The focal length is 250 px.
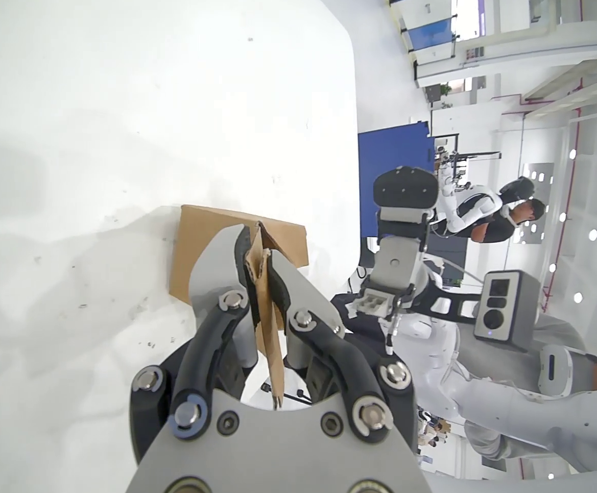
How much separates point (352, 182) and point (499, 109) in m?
7.251

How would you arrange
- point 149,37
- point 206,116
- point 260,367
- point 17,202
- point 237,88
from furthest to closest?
1. point 260,367
2. point 237,88
3. point 206,116
4. point 149,37
5. point 17,202

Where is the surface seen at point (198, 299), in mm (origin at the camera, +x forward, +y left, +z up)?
(92, 39, -21)

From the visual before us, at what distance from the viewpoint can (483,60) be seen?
4.812m

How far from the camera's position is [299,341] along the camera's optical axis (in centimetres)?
8.1

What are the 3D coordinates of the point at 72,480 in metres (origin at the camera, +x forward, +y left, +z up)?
(0.139, 0.161, -0.168)

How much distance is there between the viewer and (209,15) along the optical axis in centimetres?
23.0

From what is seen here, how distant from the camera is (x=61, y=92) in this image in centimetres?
13.4

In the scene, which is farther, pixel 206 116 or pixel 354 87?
pixel 354 87

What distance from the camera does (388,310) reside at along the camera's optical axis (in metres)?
0.215

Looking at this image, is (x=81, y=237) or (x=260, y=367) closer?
(x=81, y=237)

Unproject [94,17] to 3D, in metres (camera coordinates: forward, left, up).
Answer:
(0.145, 0.140, 0.159)

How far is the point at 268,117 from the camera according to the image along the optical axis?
1.075 ft

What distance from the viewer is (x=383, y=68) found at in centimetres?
361.3

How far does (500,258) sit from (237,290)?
7738mm

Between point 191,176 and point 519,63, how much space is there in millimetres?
7037

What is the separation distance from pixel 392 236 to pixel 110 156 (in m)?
0.262

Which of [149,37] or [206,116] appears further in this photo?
[206,116]

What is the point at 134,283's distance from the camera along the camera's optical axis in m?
0.182

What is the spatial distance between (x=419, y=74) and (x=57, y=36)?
7143 millimetres

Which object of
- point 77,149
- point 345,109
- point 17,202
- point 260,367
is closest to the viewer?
point 17,202

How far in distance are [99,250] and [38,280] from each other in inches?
1.55

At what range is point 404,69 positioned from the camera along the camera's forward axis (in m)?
4.861
